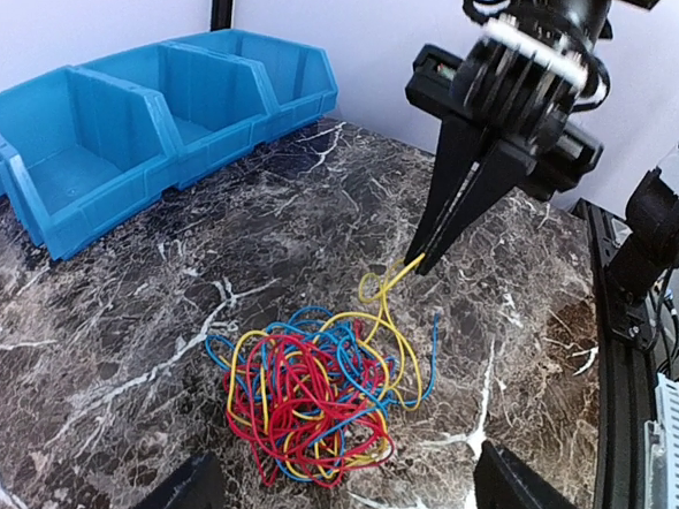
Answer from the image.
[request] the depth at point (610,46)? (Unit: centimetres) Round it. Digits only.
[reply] 43
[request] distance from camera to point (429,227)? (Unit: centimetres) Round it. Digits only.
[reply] 19
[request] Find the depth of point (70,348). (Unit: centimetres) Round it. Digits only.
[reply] 25
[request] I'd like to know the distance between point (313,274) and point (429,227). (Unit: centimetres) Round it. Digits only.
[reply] 18
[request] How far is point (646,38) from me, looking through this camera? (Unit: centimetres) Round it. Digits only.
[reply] 39
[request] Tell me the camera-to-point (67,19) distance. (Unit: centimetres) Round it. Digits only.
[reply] 38
